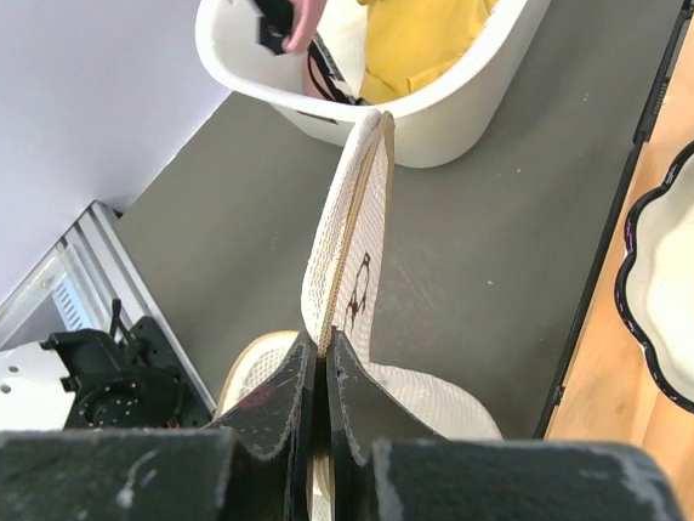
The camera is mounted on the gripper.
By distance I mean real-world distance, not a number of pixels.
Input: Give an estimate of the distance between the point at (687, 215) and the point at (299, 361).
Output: 199 mm
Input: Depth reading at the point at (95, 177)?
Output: 638 mm
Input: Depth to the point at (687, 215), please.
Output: 216 mm
